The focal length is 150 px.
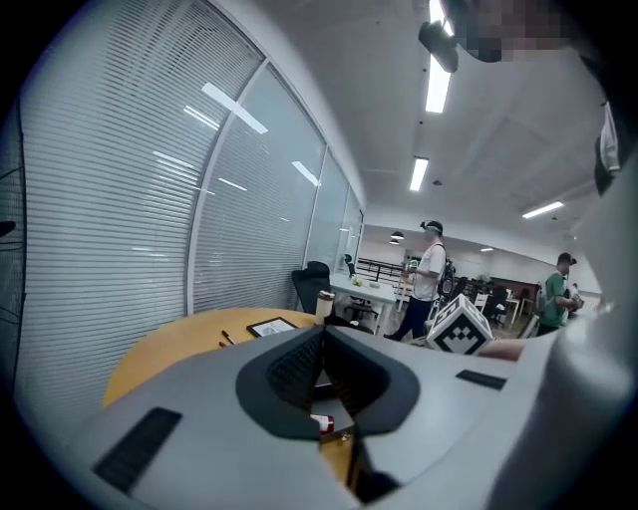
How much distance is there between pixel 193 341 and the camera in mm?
405

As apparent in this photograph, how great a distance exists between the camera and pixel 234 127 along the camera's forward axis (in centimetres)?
60.6

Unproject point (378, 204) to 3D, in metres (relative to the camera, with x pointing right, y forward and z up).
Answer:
(1.706, 4.140, 1.468)

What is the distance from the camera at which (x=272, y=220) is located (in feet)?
3.499

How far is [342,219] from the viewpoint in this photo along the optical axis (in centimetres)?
246.1

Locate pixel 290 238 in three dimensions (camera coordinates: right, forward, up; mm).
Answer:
(-260, 1308, 142)

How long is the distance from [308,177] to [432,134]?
8.759 feet

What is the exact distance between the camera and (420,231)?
3.717m

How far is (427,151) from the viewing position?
2391 millimetres

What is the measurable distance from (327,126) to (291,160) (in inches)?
34.43

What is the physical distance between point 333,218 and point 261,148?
1.418 metres

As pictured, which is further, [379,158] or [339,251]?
[379,158]

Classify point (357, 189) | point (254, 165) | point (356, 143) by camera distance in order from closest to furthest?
point (254, 165)
point (356, 143)
point (357, 189)

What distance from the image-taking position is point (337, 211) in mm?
2188

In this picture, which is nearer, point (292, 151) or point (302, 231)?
point (292, 151)

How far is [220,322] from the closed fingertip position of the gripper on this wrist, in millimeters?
702

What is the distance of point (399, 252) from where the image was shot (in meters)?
4.569

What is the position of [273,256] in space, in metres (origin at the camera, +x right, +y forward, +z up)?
(-0.364, 1.151, -0.015)

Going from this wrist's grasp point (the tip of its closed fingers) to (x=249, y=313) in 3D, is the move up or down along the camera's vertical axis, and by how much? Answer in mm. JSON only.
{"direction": "down", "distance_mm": 262}

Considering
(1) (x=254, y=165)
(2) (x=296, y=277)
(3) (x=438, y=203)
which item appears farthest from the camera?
(3) (x=438, y=203)

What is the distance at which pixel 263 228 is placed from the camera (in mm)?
1004

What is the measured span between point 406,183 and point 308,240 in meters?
3.661

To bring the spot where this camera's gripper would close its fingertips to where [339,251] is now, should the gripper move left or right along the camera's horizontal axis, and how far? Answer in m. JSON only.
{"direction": "right", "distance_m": 0.332}

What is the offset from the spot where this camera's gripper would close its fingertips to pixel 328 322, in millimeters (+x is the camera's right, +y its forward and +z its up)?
(33, 592, -280)

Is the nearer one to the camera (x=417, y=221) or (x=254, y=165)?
(x=254, y=165)

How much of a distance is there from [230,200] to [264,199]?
0.259 metres

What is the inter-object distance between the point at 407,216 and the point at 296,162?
3.787 metres
